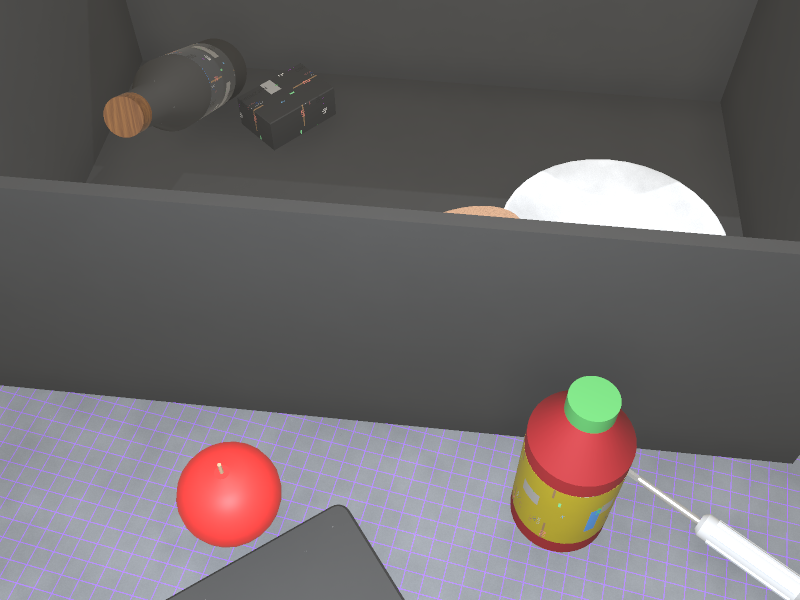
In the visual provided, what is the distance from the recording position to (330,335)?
558 mm

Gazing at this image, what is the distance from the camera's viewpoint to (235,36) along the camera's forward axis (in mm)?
859

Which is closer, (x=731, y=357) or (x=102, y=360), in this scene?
(x=731, y=357)

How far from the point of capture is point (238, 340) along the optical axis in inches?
22.63

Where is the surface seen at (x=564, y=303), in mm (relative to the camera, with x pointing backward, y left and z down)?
(-505, -95, 2)

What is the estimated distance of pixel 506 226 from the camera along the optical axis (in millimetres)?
463

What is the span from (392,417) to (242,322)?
140 mm

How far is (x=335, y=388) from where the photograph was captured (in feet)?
1.999

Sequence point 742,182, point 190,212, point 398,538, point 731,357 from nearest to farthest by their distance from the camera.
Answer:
point 190,212, point 731,357, point 398,538, point 742,182

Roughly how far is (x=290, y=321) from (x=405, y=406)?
11.7 cm

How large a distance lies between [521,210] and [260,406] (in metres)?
0.278

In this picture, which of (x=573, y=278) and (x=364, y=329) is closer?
(x=573, y=278)

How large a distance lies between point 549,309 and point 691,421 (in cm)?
15.6

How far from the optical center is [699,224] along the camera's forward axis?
73.5 cm

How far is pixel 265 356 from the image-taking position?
23.10 inches

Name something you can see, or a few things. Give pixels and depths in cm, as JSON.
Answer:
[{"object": "screwdriver", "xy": [735, 547], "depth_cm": 56.5}]

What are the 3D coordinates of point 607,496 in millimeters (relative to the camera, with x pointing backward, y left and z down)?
(-521, -124, 117)

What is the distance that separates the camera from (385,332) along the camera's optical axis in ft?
1.800
